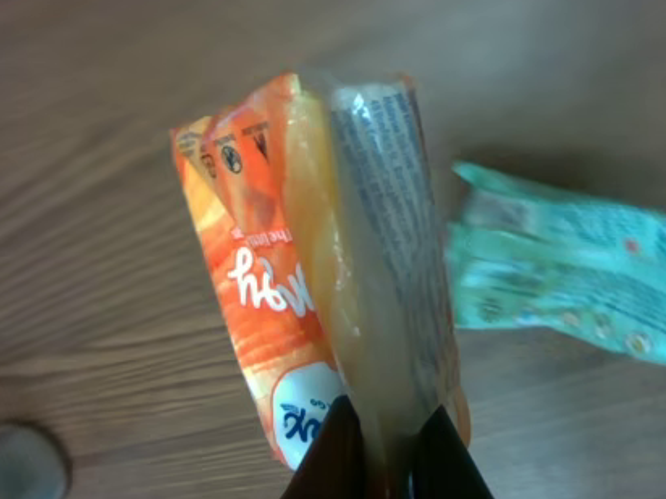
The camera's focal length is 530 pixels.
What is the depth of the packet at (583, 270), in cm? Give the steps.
Physical size ≈ 6.1 cm
Endpoints: (569, 333), (599, 199)
Size in the image = √((599 - 569)² + (333 - 199)²) = 137 px
Depth = focal length · physical size / size in the image = 530 · 6.1 / 137 = 23.6 cm
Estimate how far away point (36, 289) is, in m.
0.326
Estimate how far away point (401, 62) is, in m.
0.256
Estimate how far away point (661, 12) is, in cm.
23.0
